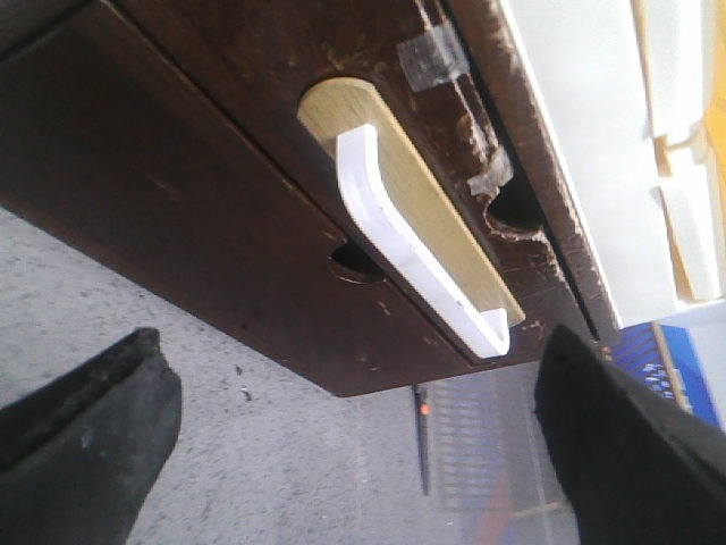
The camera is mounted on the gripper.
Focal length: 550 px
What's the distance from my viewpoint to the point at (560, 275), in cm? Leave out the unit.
28.4
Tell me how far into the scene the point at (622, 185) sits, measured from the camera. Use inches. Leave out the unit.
9.3
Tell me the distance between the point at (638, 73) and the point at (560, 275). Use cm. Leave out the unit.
12.1
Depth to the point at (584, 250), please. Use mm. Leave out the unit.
268
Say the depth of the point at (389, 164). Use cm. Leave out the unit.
20.7
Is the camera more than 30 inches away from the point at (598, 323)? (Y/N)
N
